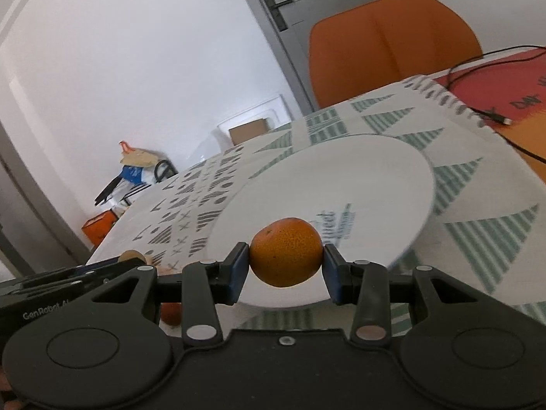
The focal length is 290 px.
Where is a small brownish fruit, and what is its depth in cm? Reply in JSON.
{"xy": [286, 249], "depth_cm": 12.0}
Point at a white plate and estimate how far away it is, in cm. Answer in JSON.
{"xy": [366, 190], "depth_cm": 26.7}
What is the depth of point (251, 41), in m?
1.552
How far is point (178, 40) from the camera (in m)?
1.546
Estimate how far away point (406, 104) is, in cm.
39.3
